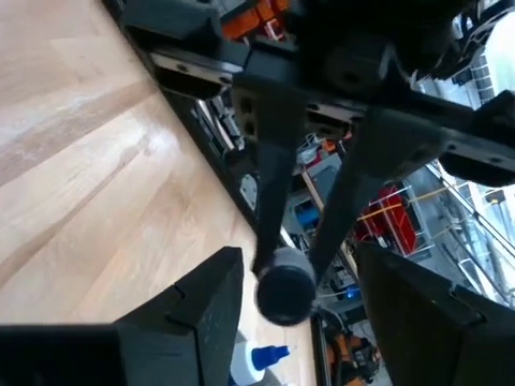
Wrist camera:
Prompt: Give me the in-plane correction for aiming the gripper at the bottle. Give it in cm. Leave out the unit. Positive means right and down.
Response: [-0.6, +0.8]

